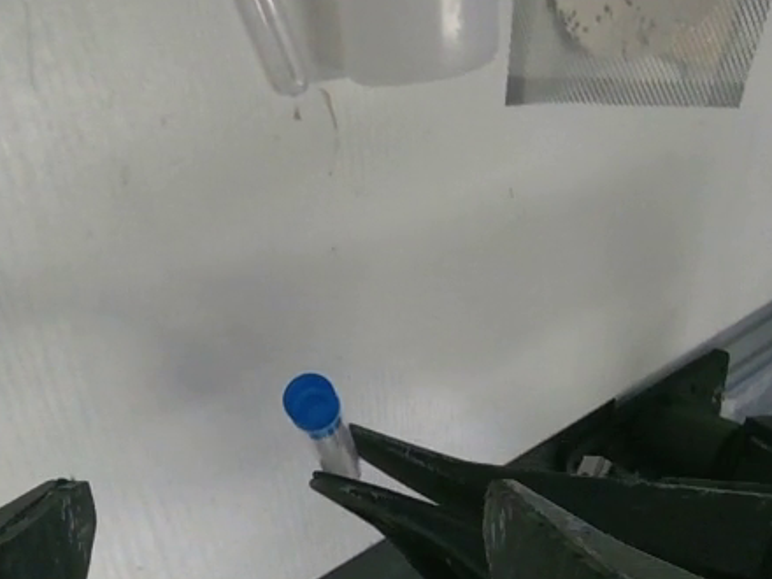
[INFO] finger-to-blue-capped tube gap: 0.037 meters
